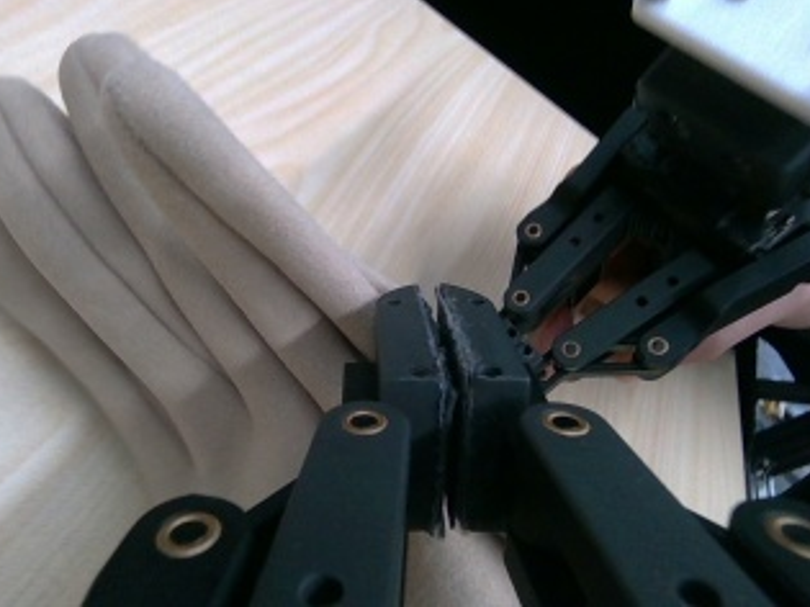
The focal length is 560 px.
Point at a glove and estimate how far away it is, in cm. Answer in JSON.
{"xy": [142, 248], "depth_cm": 14.2}
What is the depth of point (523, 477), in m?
0.072
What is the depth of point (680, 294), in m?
0.154
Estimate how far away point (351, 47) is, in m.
0.297
